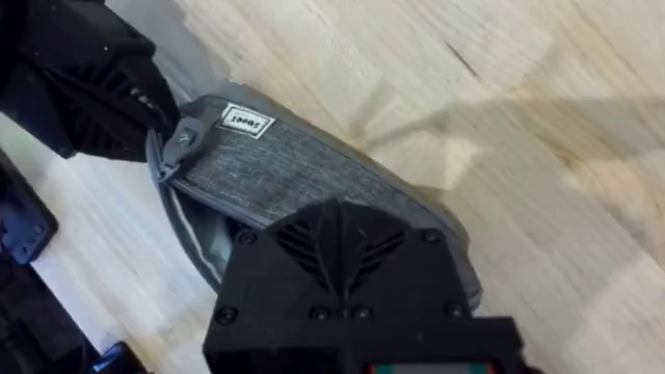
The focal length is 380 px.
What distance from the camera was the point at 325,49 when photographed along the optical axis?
0.275 meters

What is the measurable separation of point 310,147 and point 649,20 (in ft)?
0.684

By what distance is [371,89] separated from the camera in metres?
0.270

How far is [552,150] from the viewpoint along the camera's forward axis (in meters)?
0.242

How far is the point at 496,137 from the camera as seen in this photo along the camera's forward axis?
0.250 metres

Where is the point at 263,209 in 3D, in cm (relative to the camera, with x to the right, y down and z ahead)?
(-4.2, 1.6, 21.9)

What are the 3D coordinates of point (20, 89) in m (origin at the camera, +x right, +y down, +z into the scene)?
(-0.190, -0.055, 0.227)

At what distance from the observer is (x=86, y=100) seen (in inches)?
9.17

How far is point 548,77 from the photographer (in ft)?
0.773

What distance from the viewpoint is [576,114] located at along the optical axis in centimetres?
23.4

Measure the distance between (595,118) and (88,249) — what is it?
1.461 feet

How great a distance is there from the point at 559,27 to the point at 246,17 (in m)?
0.214

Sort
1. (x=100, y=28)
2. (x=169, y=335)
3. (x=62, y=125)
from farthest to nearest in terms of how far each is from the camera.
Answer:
(x=169, y=335), (x=62, y=125), (x=100, y=28)

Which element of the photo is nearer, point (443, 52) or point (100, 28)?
point (100, 28)

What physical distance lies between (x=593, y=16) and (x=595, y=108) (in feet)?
0.177

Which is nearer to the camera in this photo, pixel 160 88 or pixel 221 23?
pixel 160 88

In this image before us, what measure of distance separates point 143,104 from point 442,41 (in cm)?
19.3

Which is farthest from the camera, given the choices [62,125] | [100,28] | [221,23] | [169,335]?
[169,335]

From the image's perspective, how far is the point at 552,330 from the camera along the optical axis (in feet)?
0.849

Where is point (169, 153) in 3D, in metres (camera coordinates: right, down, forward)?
(-0.097, -0.016, 0.220)

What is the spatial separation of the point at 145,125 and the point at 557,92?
258 millimetres

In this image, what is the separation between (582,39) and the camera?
227 mm

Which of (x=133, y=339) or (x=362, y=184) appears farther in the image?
(x=133, y=339)
